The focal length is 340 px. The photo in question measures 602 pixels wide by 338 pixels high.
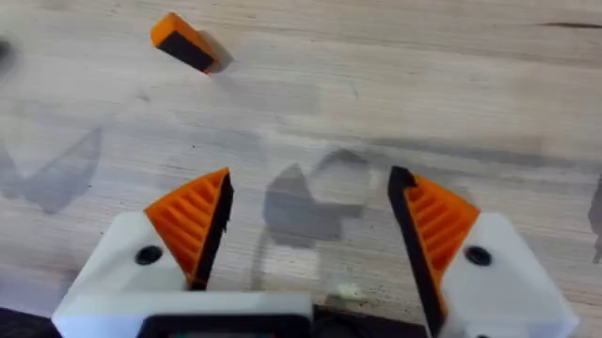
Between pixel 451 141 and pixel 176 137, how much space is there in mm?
254

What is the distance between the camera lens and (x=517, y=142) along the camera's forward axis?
29.4cm

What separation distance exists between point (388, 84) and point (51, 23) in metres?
0.338

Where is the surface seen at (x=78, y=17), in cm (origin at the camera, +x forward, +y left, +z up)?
(34.0, 22.5, 14.6)

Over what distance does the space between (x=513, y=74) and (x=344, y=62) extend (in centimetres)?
14.3

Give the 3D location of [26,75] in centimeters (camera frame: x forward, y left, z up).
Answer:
(34.9, 28.3, 9.0)

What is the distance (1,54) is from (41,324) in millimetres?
279

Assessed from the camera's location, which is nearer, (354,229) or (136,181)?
(354,229)

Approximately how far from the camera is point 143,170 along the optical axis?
33.7 centimetres

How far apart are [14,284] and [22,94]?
0.651 feet

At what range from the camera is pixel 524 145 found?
0.293 metres

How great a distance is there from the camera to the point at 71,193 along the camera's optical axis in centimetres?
34.8

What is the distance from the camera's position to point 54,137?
348 millimetres

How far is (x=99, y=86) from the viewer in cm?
34.0

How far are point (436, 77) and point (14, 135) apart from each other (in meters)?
0.420

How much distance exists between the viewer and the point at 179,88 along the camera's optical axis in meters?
0.330

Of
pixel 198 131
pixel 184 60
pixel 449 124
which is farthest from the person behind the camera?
pixel 198 131

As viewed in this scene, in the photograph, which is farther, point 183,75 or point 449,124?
point 183,75

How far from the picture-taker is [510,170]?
0.295m

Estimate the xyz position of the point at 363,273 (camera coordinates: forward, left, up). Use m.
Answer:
(0.313, -0.053, -0.100)

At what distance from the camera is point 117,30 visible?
13.22 inches

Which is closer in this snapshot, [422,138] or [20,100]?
[422,138]

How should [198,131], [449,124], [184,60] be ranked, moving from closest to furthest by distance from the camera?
[184,60] → [449,124] → [198,131]
